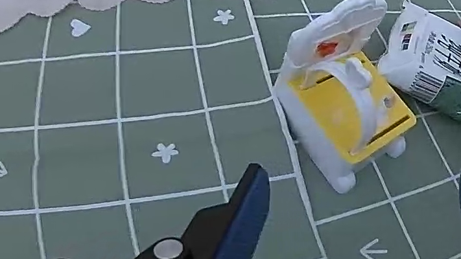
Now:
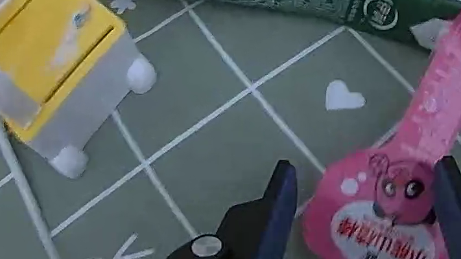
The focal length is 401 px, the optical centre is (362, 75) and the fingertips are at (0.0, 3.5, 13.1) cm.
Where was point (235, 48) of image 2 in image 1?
[443, 146]
